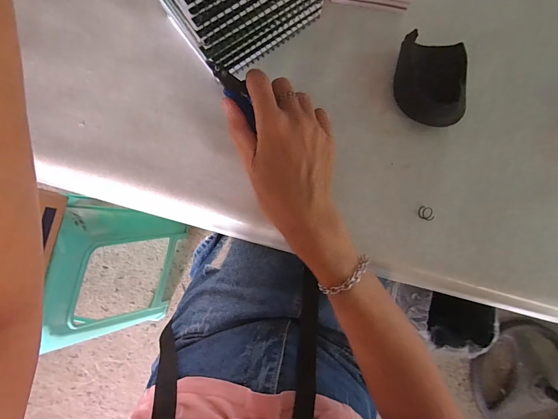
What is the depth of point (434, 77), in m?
0.290
